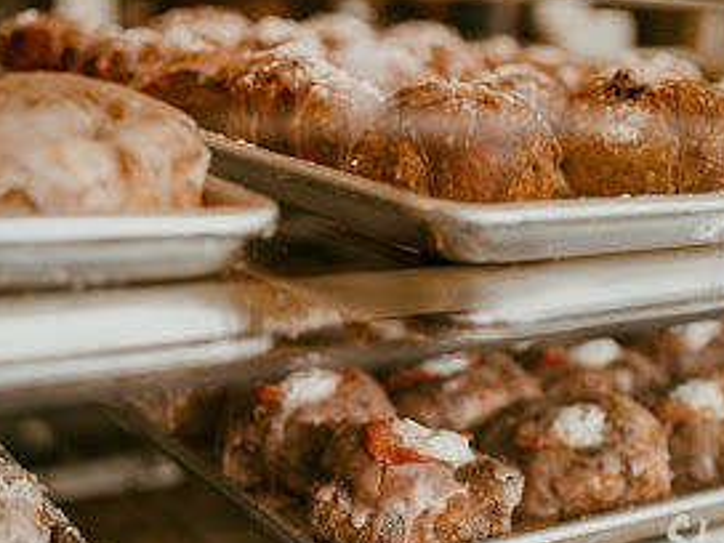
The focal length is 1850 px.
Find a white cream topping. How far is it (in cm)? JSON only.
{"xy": [432, 443], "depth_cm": 83.7}
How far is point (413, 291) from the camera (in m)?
0.704
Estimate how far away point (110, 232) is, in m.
0.629
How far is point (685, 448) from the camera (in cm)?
95.8
